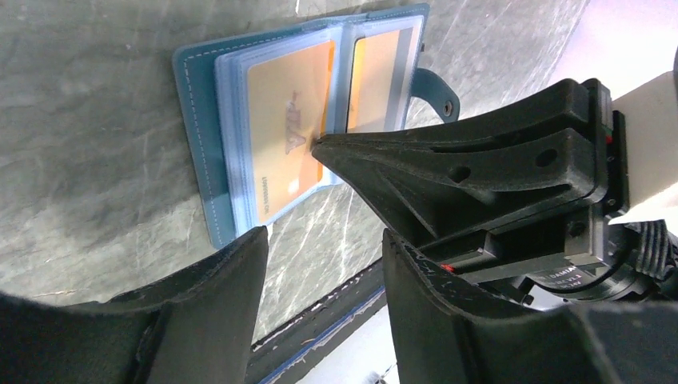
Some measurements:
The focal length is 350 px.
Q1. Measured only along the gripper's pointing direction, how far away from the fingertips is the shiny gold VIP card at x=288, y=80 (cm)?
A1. About 5.4 centimeters.

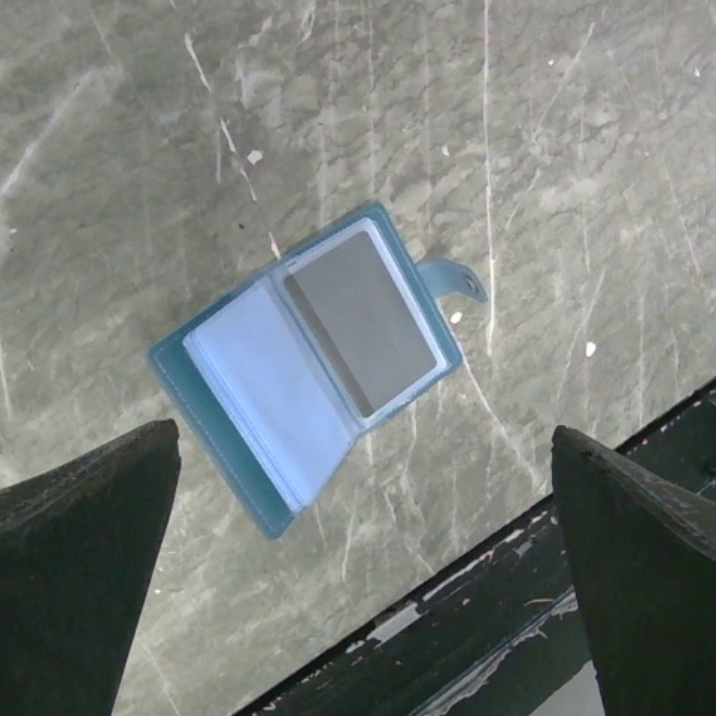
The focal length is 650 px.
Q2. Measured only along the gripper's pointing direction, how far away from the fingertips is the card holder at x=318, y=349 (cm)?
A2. About 13.0 centimeters.

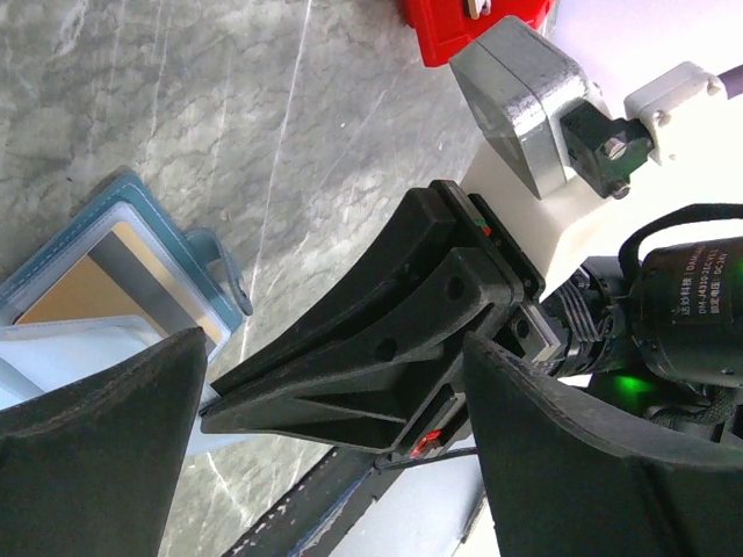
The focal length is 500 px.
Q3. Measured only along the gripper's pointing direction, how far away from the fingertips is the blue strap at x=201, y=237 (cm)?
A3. About 8.5 centimeters.

